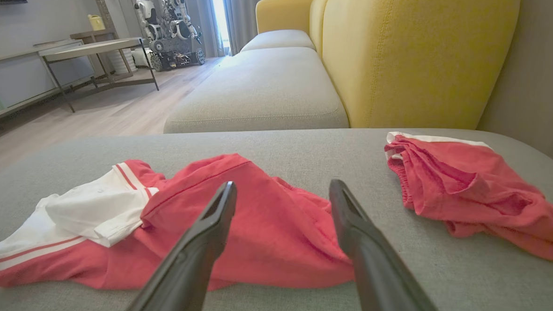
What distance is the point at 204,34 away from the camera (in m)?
3.565

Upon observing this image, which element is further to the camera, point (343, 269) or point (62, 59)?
point (62, 59)

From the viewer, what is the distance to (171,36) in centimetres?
322.8

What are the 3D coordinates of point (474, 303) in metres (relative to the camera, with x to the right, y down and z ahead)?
(0.166, 0.124, 0.175)

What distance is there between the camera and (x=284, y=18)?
2.674m

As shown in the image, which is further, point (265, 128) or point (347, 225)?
point (265, 128)

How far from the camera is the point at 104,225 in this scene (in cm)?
22.3

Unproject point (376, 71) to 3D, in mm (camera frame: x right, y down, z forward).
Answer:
(233, -195, 544)

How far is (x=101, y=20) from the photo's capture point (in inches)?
106.19

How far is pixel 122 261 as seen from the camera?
21.9cm

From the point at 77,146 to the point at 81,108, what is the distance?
2021 mm

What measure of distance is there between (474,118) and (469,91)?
3.24 inches

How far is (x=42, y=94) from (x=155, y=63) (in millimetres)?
1433

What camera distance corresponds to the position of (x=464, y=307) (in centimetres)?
17.4

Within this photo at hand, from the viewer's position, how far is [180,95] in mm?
2130

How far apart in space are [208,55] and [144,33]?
2.924ft

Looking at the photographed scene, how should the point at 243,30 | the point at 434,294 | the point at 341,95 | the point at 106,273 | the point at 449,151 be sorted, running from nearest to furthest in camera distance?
the point at 434,294 < the point at 106,273 < the point at 449,151 < the point at 341,95 < the point at 243,30

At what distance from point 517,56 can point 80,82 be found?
3240 mm

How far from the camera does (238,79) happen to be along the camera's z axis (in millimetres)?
903

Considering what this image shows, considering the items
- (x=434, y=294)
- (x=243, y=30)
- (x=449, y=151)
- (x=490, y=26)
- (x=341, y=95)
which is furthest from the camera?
(x=243, y=30)

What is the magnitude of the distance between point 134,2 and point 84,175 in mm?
3874

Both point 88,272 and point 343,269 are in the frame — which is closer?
point 343,269

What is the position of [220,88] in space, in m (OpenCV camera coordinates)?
(-0.193, -0.230, 0.813)
